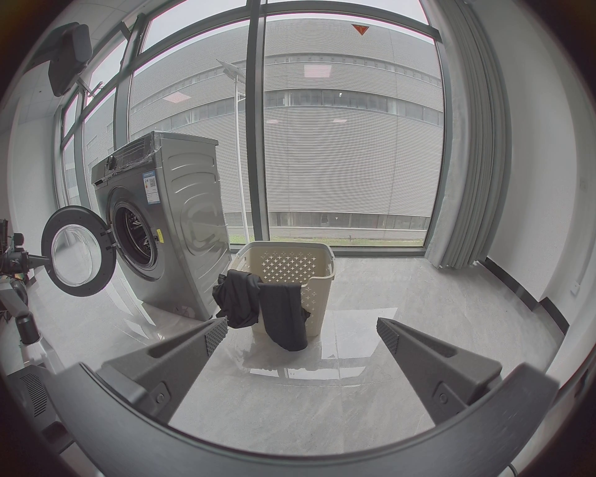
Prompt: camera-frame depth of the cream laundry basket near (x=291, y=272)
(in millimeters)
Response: Roughly 776 millimetres

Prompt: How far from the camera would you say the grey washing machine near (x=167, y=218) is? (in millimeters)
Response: Roughly 454 millimetres

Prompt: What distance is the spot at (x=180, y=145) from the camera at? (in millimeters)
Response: Roughly 463 millimetres

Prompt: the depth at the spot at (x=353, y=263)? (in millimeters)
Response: Roughly 1177 millimetres

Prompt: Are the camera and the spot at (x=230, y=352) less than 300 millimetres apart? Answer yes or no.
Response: No

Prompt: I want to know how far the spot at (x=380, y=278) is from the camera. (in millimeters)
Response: Roughly 994 millimetres

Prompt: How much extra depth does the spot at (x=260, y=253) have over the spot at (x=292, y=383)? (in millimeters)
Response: Roughly 287 millimetres

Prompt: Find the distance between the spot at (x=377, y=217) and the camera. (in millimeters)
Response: Roughly 1211 millimetres

